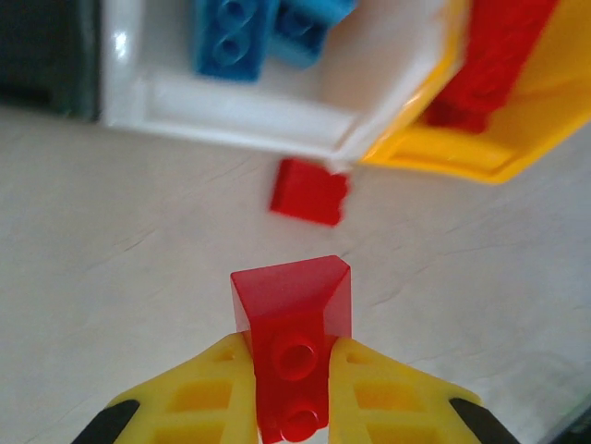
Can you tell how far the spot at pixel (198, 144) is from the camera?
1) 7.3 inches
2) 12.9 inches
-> 1) 7.3 inches
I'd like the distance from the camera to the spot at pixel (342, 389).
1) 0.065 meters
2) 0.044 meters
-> 1) 0.065 meters
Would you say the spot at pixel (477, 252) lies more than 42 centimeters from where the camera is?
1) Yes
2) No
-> 2) No
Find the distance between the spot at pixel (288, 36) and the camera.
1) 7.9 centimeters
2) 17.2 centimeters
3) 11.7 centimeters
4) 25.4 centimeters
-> 2) 17.2 centimeters
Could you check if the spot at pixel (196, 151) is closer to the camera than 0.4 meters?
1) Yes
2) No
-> 1) Yes
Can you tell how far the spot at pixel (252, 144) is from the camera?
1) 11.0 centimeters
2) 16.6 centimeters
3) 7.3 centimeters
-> 2) 16.6 centimeters
